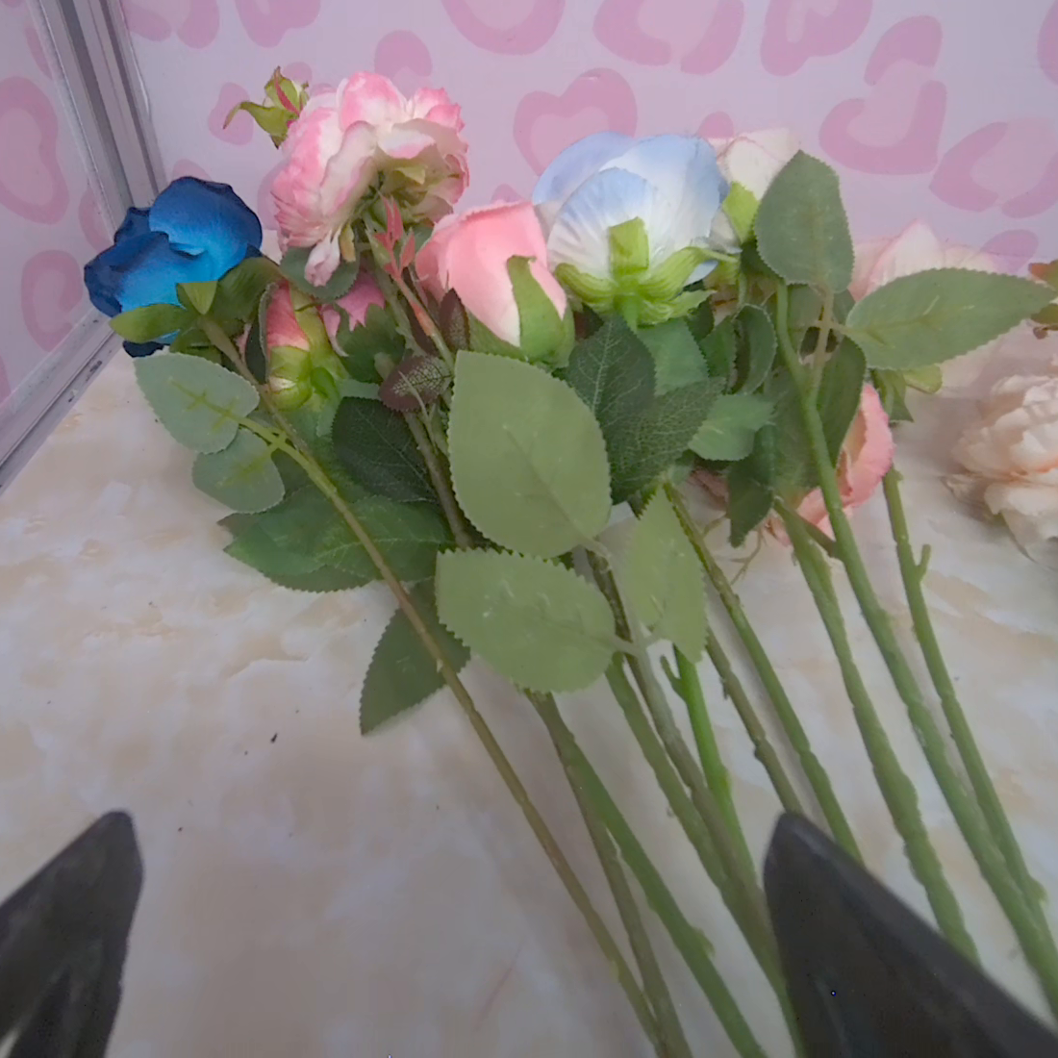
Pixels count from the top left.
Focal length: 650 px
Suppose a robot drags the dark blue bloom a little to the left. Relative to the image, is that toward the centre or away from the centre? Away from the centre
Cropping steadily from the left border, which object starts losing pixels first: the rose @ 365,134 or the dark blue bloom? The dark blue bloom
